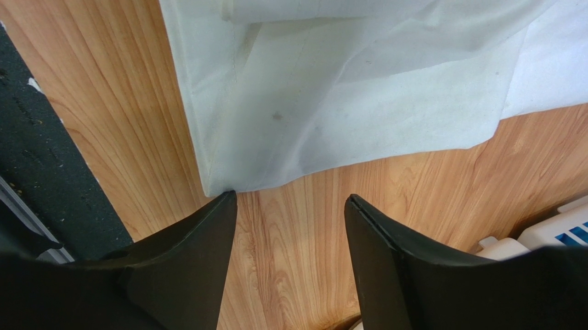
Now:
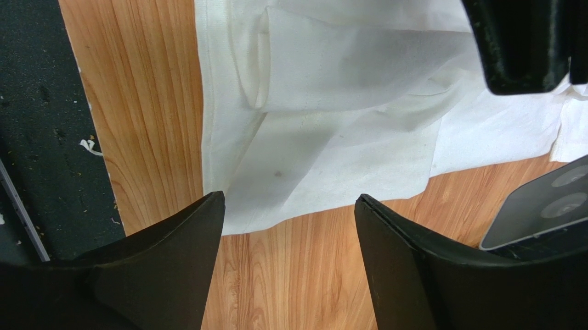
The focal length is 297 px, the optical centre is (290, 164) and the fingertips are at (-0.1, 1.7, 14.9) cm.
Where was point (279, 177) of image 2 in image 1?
[279, 120]
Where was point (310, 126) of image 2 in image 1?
[316, 44]
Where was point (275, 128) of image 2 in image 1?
[268, 50]
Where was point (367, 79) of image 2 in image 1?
out of view
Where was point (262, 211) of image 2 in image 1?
[266, 166]
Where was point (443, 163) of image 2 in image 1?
[520, 100]
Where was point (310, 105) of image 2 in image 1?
[307, 7]
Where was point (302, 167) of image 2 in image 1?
[309, 106]
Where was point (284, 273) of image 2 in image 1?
[307, 235]
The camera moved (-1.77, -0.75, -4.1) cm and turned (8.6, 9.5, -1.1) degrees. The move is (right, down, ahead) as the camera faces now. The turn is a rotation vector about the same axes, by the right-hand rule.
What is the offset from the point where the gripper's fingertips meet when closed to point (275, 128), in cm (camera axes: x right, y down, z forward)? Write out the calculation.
Match in image 1: (268, 50)
Lens distortion: small
With the camera's turn undone = (268, 50) rotated by (-8.6, -9.5, 1.1) degrees = (221, 96)
Disparity in x = 221 − 275 = -54 px
Pixels from centre = 221 − 290 = -69 px
Depth = (focal length × move right − pixels from centre × move ahead) / disparity = (297 × (-1.77) − (-69) × (-4.1)) / (-54) = (-525.69 − 282.9) / (-54) = -808.59 / (-54) = 15.0 cm
Right of the camera = (x − centre x) × depth / focal length = (275 − 290) × 15.0 / 297 = -0.8 cm
Down from the camera = (y − centre y) × depth / focal length = (128 − 164) × 15.0 / 297 = -1.8 cm
From the fingertips = (right, down, depth) − fingertips = (-0.8, -1.8, 15.0) − (-0.1, 1.7, 14.9) = (-0.7, -3.5, 0.1) cm
Between the fingers? no
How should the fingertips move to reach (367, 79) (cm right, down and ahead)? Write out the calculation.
Match in image 1: out of view, so can't triangulate
Depth ≈ 13.6 cm
Right of the camera = (x − centre x) × depth / focal length = (367 − 290) × 13.6 / 297 = 3.5 cm
Down from the camera = (y − centre y) × depth / focal length = (79 − 164) × 13.6 / 297 = -3.9 cm
From the fingertips = (right, down, depth) − fingertips = (3.5, -3.9, 13.6) − (-0.1, 1.7, 14.9) = (3.6, -5.6, -1.3) cm
Between the fingers? no
